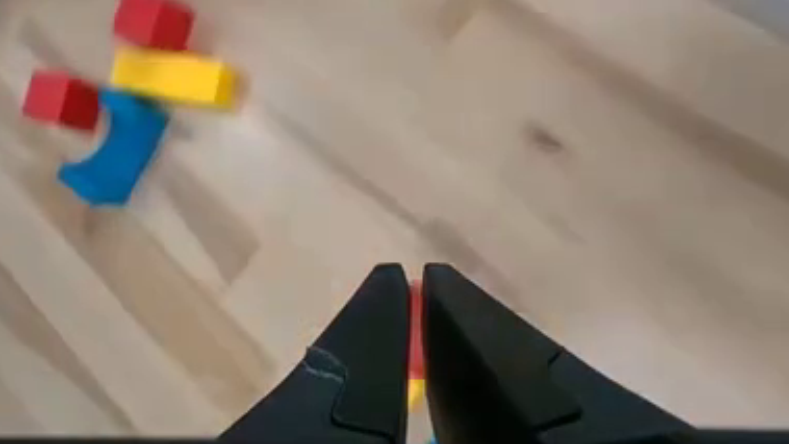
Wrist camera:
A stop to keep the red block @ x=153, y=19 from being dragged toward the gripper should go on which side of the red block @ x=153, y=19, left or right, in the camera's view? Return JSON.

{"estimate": "right"}

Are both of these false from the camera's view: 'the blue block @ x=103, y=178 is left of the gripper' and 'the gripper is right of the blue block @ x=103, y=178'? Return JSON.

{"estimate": "no"}

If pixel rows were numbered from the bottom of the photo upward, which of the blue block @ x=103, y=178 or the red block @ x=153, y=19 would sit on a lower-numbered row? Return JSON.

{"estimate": "the blue block"}

